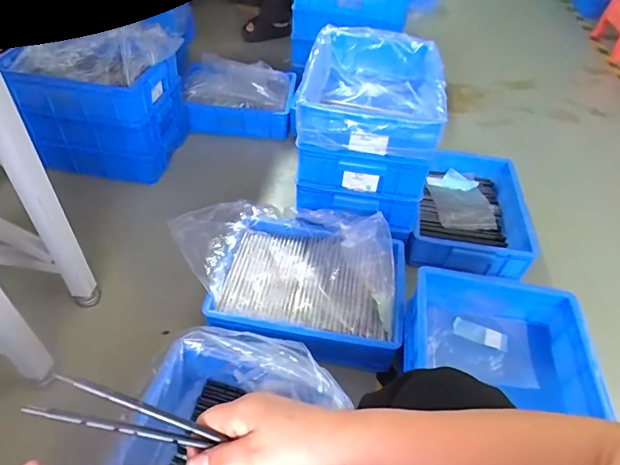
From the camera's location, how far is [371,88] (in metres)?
1.228

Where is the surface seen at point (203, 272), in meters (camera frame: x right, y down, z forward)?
(-0.233, 0.087, 0.976)

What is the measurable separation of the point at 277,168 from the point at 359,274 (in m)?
0.611

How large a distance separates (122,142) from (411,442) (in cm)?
129.2

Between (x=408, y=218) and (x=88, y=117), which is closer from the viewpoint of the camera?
(x=408, y=218)

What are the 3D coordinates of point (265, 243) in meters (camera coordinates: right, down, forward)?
(-0.108, 0.026, 1.089)

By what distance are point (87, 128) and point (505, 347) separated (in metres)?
1.286

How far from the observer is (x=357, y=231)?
1.074 meters

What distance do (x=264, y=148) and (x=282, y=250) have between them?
2.203 feet

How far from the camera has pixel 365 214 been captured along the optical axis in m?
1.089

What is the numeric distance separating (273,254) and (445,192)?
0.647 m

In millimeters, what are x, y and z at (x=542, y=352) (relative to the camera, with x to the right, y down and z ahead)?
(483, 249, 920)

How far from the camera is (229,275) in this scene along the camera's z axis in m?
1.000

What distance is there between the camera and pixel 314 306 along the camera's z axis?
95.0cm

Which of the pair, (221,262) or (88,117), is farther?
(88,117)

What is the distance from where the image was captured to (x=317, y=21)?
175.6 cm

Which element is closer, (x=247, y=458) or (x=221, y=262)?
(x=247, y=458)

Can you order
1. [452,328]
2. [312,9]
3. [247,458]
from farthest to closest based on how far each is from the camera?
[312,9] → [452,328] → [247,458]

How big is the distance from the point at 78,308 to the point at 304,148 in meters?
0.645

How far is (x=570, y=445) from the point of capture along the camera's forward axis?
32.3 cm

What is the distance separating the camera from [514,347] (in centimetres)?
92.2

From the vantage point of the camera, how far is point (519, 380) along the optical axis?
2.838 feet

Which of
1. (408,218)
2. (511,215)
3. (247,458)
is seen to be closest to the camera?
(247,458)
